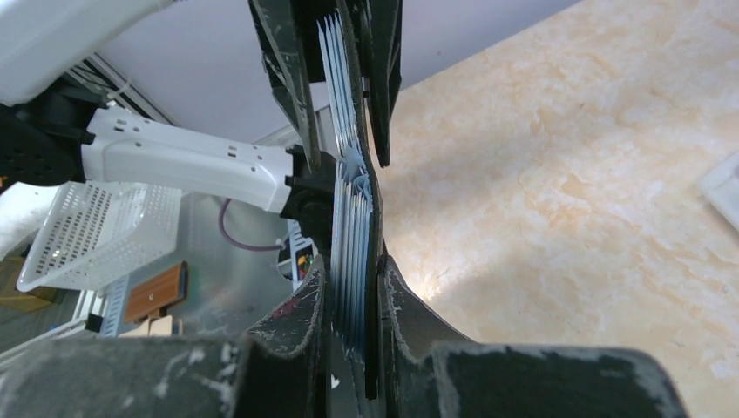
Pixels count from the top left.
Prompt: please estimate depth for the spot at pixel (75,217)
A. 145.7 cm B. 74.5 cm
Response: B

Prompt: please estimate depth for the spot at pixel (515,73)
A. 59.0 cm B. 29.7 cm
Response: A

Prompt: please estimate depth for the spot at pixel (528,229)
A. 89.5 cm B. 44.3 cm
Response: B

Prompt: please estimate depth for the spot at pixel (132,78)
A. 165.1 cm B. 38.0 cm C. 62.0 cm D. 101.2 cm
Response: C

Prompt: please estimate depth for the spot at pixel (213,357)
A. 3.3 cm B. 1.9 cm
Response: A

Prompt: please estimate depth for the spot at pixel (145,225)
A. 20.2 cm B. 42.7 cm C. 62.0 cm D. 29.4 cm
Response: C

